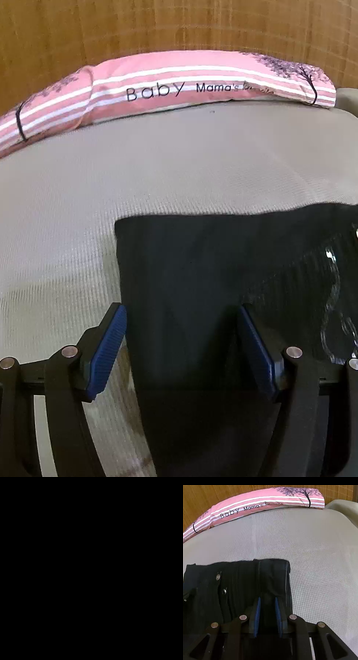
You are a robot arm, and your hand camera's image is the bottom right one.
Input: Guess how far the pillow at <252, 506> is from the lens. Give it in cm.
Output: Its depth is about 31.7 cm.
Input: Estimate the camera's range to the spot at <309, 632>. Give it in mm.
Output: 63 mm.
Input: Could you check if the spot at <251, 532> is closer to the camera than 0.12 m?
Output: No
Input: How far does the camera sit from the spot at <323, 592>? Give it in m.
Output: Close to 0.146 m.
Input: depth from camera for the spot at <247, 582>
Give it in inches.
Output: Somewhere near 5.5 in.
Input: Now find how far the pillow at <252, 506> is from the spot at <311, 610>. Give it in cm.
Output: Just about 40.5 cm.
